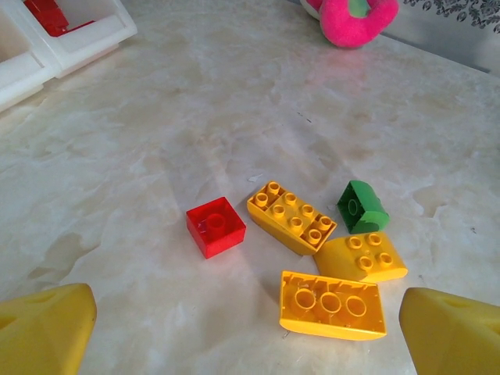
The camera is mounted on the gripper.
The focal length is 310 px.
Query: From what you can see, is the loose red brick located at x=215, y=227 too wide to fit between fingers opened to 20 mm? Answer yes or no.
Result: yes
Query: Someone wants to drag the loose green brick located at x=362, y=206 to the loose red brick located at x=215, y=227. Do they drag it right or left in the picture?
Result: left
